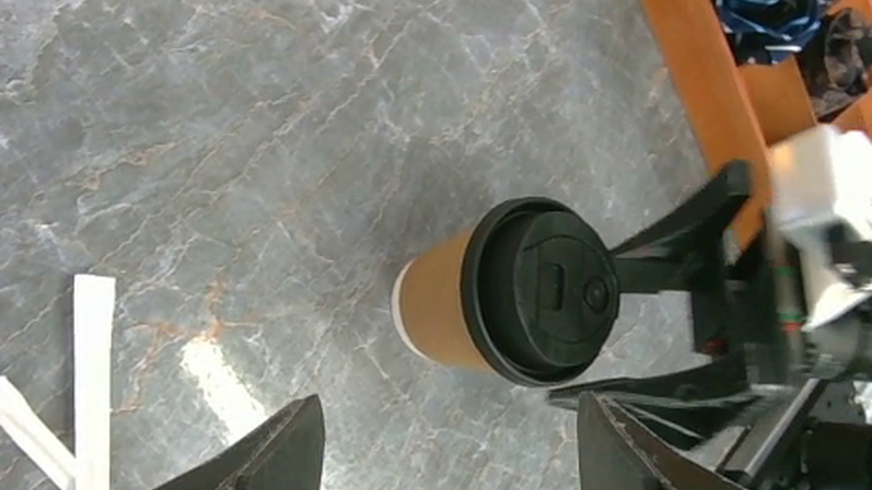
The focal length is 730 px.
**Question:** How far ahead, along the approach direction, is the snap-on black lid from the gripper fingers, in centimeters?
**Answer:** 14.0 centimetres

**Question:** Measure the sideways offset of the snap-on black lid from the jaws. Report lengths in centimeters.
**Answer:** right: 4.3 centimetres

